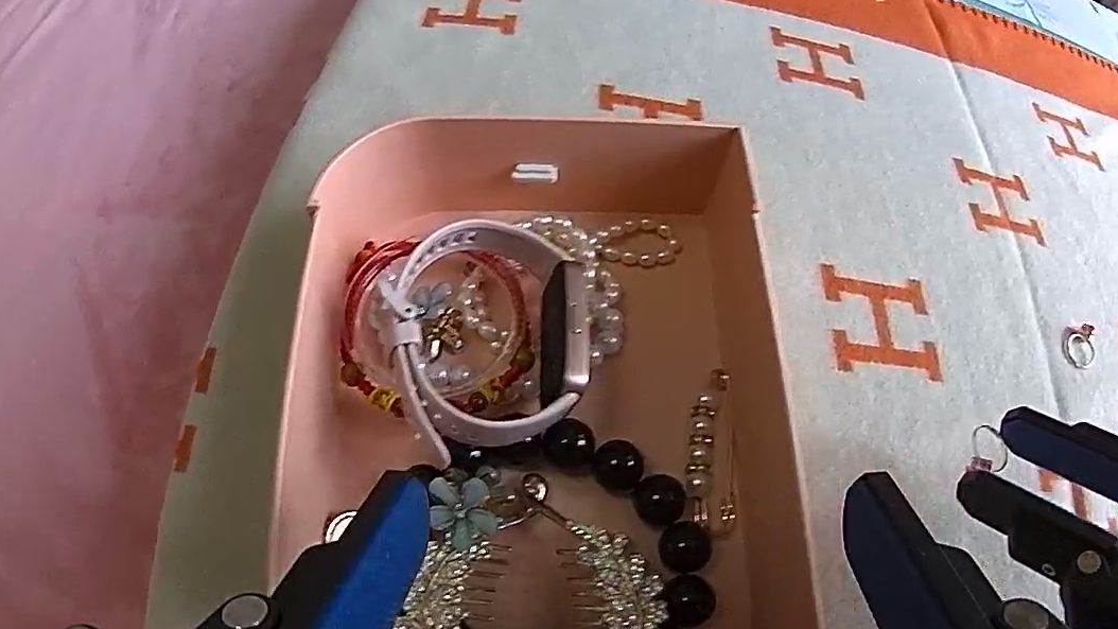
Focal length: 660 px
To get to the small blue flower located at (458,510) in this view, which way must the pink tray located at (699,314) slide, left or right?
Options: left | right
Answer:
left
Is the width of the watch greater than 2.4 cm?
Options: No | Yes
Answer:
Yes
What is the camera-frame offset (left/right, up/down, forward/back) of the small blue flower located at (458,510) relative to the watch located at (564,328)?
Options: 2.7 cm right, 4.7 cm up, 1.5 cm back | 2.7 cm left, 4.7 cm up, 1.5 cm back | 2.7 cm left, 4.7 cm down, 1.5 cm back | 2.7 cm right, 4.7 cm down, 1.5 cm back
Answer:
2.7 cm left, 4.7 cm down, 1.5 cm back
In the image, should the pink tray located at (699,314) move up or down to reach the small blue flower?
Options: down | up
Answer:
down
